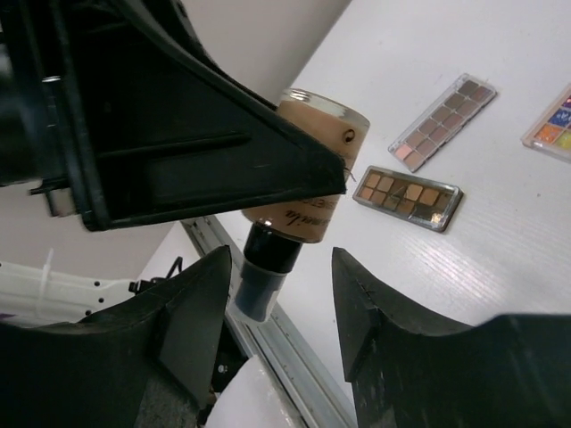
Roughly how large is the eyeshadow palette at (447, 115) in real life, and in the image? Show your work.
Actual size ≈ 12.9 cm
Endpoints: (401, 161), (481, 82)
Size in the image = √((481 - 401)² + (161 - 82)²) = 112 px
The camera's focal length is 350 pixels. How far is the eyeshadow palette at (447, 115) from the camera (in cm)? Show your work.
Depth = focal length · actual size / size in the image = 350 · 12.9 / 112 = 40.3 cm
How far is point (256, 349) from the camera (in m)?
0.48
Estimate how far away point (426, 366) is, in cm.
4.9
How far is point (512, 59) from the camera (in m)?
0.40
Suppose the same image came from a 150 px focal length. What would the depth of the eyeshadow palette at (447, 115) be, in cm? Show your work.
Depth = focal length · actual size / size in the image = 150 · 12.9 / 112 = 17.3 cm
